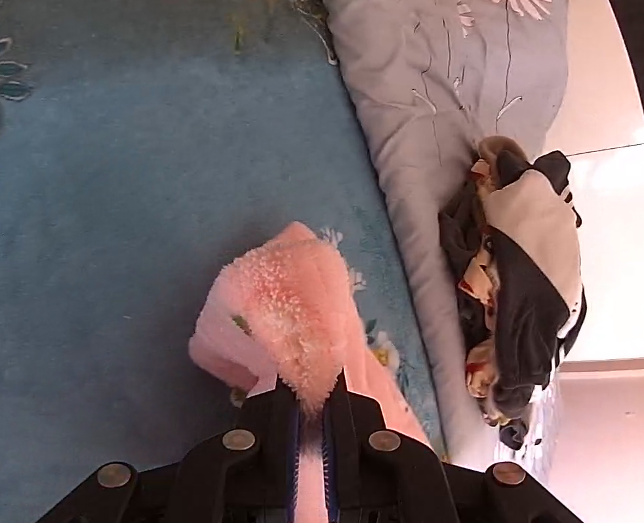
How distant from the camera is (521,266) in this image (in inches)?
18.64

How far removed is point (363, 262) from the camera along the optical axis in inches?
18.19

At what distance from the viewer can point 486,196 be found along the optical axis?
0.543 metres

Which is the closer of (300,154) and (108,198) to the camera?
(108,198)

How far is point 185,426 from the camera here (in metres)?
0.265

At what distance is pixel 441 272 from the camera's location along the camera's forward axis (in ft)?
1.686

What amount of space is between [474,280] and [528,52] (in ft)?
2.092

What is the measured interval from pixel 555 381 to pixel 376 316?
4.502 ft

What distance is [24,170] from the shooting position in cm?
18.9

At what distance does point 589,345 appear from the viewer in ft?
5.475

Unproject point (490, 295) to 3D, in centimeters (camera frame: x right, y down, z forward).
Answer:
(21.7, 4.4, 48.9)

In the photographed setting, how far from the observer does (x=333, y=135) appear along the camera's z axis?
43.8 cm

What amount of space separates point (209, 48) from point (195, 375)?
0.274 metres

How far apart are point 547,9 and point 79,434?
110.9cm

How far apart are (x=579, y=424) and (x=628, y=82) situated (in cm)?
252.7

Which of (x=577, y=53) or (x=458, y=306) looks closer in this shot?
(x=458, y=306)

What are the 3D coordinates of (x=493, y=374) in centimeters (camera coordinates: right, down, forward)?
(25.5, 16.8, 54.5)

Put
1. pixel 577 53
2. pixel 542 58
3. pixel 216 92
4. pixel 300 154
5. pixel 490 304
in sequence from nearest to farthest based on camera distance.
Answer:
pixel 216 92 → pixel 300 154 → pixel 490 304 → pixel 542 58 → pixel 577 53

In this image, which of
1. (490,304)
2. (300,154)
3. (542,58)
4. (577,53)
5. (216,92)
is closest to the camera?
(216,92)

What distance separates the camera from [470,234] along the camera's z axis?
53.1 centimetres

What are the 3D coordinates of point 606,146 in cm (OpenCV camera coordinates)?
(117.7, -46.1, 130.6)

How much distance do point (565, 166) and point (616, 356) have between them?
1.677m

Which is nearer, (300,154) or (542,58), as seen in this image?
(300,154)
